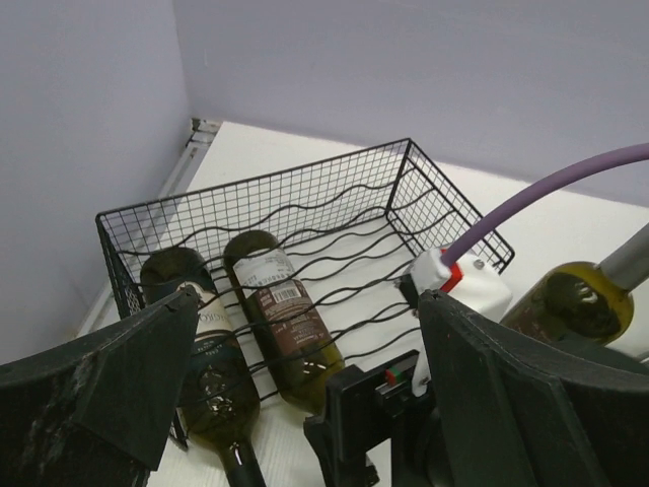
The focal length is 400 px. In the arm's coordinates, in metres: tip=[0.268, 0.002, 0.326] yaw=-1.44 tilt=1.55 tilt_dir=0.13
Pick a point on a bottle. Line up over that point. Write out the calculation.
Bottle: at (219, 421)
Going straight down, the gripper lands at: (278, 464)
Gap right in the image ≈ -0.056 m
Gap up in the image ≈ 0.020 m
Image right, in the arm's axes = (cos(yaw), sin(yaw)) = (cos(-1.44), sin(-1.44)) = (0.130, -0.991)
Image up, in the arm's axes = (-sin(yaw), cos(yaw)) = (0.991, 0.130)
Move = gap right × image right + gap up × image up = -0.056 × (0.130, -0.991) + 0.020 × (0.991, 0.130) = (0.013, 0.058) m
New position = tip + move = (0.268, 0.002) + (0.013, 0.058) = (0.281, 0.060) m
Length of the move = √(0.013² + 0.058²) = 0.059 m
Lined up before the move (within 0.02 m)? 0.059 ≥ 0.02, so no
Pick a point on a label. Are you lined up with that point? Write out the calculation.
Label: at (260, 271)
Going straight down, the gripper lands at: (278, 464)
Gap right in the image ≈ -0.036 m
Gap up in the image ≈ 0.171 m
Image right, in the arm's axes = (cos(yaw), sin(yaw)) = (cos(-1.44), sin(-1.44)) = (0.130, -0.991)
Image up, in the arm's axes = (-sin(yaw), cos(yaw)) = (0.991, 0.130)
Move = gap right × image right + gap up × image up = -0.036 × (0.130, -0.991) + 0.171 × (0.991, 0.130) = (0.165, 0.058) m
New position = tip + move = (0.268, 0.002) + (0.165, 0.058) = (0.433, 0.060) m
Length of the move = √(0.165² + 0.058²) = 0.175 m
Lined up (within 0.02 m)? 0.175 ≥ 0.02, so no
